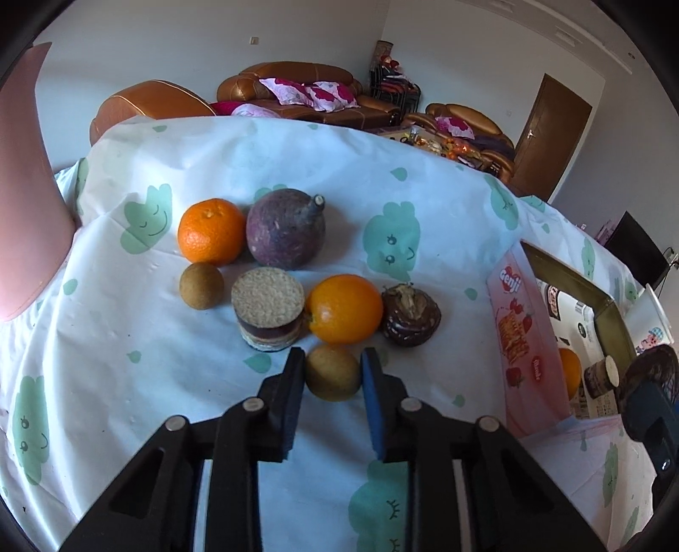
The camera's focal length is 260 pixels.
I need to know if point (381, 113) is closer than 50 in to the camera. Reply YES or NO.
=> NO.
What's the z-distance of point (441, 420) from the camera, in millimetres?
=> 69
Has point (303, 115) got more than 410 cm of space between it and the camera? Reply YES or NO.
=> NO.
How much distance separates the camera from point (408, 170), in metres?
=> 0.186
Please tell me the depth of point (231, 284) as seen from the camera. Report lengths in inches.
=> 5.9
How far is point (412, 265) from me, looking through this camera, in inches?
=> 7.5
